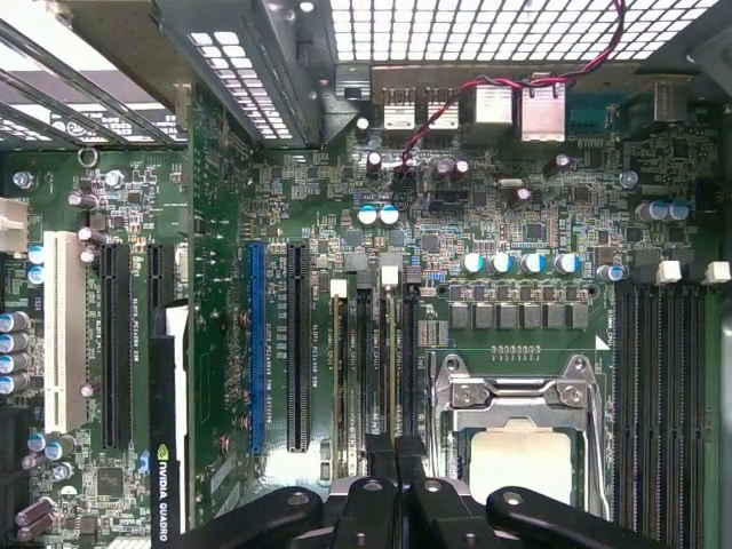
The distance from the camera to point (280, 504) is 10 centimetres.
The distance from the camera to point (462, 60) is 16 centimetres.
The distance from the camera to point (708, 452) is 20 centimetres.
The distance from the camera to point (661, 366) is 20 centimetres.
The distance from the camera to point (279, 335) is 20 centimetres.
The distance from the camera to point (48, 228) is 20 centimetres.
